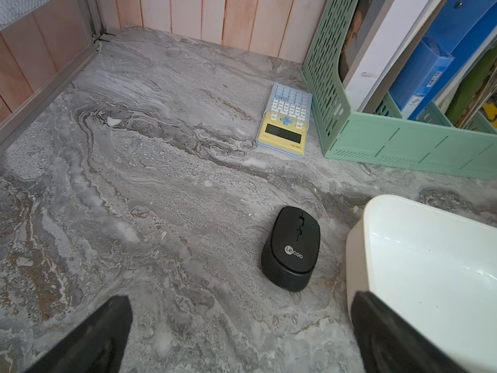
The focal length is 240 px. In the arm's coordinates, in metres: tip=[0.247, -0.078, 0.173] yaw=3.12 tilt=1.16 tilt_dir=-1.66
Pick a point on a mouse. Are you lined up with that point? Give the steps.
Mouse: pixel (290, 251)
Where the gripper would land if lowered straight down: (212, 343)
Gap right in the image ≈ 0.074 m
Gap up in the image ≈ 0.073 m
Image right, in the arm's axes = (cos(yaw), sin(yaw)) = (cos(3.12), sin(3.12)) = (-1.000, 0.022)
Image up, in the arm's axes = (-sin(yaw), cos(yaw)) = (-0.022, -1.000)
Move = gap right · image right + gap up · image up = 0.074 · (-1.000, 0.022) + 0.073 · (-0.022, -1.000) = (-0.076, -0.071) m
Target = tip + move = (0.247, -0.078) + (-0.076, -0.071) = (0.171, -0.149) m
Distance to move = √((-0.076)² + (-0.071)²) = 0.104 m
Lined up (within 0.02 m)? 0.104 ≥ 0.02, so no
